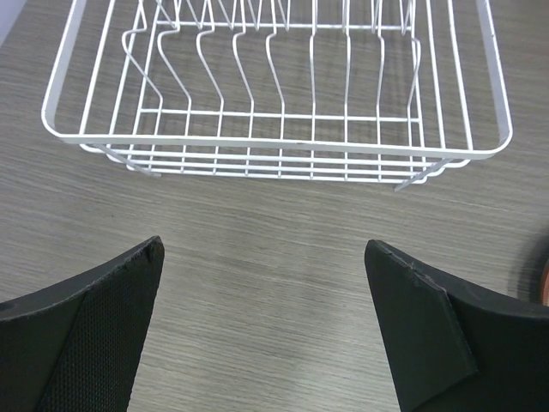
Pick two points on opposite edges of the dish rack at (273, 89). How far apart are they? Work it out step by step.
Physical size ≈ 30.4 cm
Opposite edges: (45, 94), (506, 94)
Apparent size = 506 - 45 = 461 px
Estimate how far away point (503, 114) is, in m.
0.21
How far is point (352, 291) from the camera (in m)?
0.29
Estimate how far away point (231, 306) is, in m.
0.29
